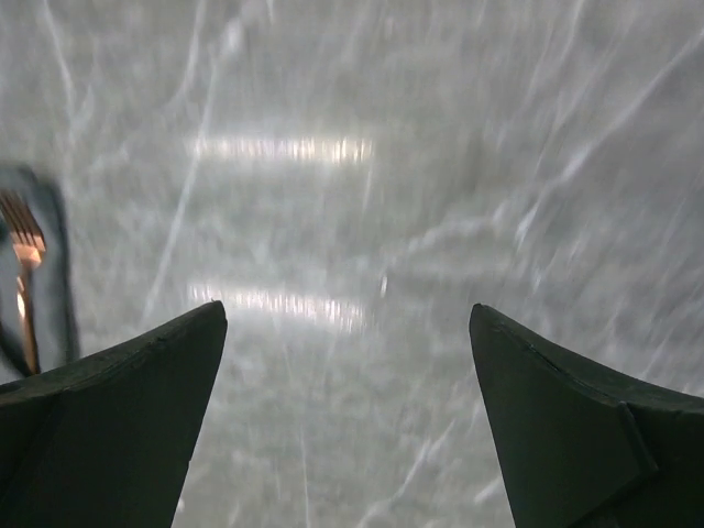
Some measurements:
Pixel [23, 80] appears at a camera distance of 32.8 cm.
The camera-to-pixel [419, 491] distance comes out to 29.5 cm.
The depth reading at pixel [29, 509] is 6.7 cm.
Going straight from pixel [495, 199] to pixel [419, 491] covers 20.2 cm.
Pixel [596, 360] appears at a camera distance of 24.9 cm.
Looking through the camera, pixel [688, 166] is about 22.1 cm away.
